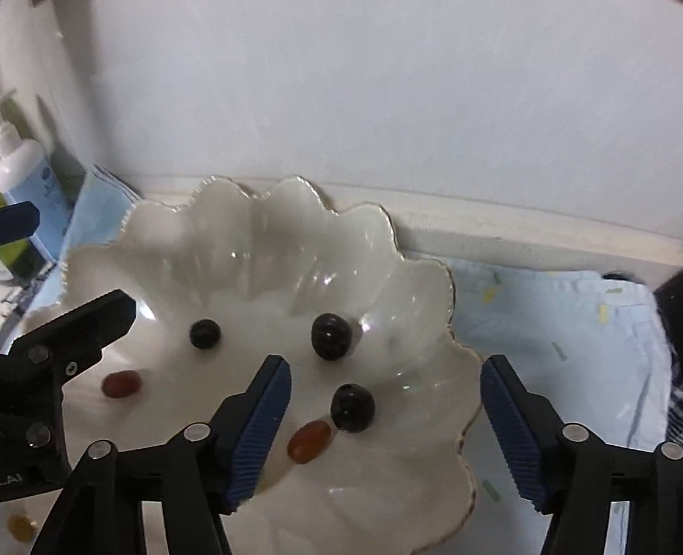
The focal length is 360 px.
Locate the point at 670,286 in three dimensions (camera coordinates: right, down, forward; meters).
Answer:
(0.294, 0.013, 0.227)

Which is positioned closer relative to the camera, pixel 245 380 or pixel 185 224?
pixel 245 380

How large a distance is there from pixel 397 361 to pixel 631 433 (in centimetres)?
18.1

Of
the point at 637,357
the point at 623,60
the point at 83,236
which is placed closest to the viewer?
the point at 623,60

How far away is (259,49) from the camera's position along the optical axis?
18.4 cm

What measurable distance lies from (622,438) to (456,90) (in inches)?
10.24

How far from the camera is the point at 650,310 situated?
0.662ft

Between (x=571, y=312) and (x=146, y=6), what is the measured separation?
0.371 metres

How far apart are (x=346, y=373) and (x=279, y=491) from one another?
0.279 feet

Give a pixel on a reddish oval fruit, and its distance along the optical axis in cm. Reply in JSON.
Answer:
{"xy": [121, 384], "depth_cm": 20.8}

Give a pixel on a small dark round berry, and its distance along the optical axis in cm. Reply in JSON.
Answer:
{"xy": [205, 334], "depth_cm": 23.4}

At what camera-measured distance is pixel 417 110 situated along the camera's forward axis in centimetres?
20.1

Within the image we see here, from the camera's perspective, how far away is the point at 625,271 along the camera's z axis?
24.3cm

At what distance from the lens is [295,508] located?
17.3cm

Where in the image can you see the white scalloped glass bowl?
(428, 269)

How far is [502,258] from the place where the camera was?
26.4 cm

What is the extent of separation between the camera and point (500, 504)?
0.169 meters

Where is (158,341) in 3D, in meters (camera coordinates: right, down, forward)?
(-0.135, 0.047, 0.239)

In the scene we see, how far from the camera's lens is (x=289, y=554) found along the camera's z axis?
14.8 centimetres

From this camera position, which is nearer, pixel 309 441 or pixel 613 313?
pixel 309 441
